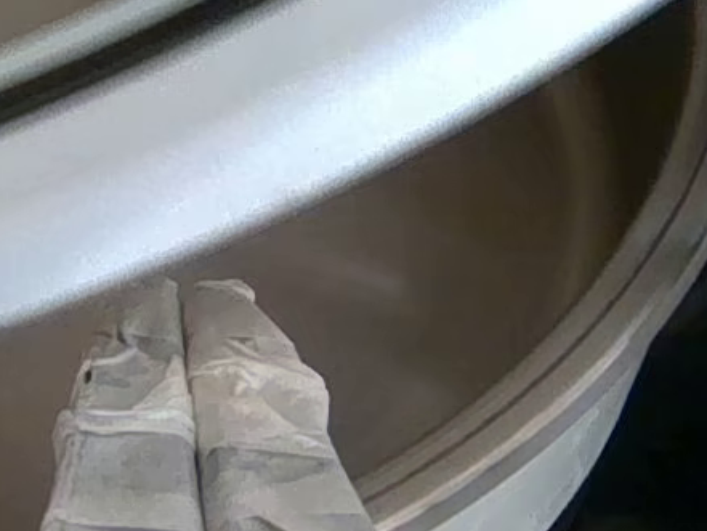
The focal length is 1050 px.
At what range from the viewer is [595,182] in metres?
0.291

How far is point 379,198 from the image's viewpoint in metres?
0.338

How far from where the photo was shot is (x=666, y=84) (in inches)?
9.98

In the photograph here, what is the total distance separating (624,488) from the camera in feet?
0.980

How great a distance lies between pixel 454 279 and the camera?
31.5 centimetres

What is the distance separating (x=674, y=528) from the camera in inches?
11.51

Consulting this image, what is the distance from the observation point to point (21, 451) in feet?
0.971

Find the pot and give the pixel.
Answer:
[558,461]

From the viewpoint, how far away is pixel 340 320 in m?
0.316

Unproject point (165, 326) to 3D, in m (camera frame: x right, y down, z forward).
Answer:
(-0.022, 0.007, 0.119)
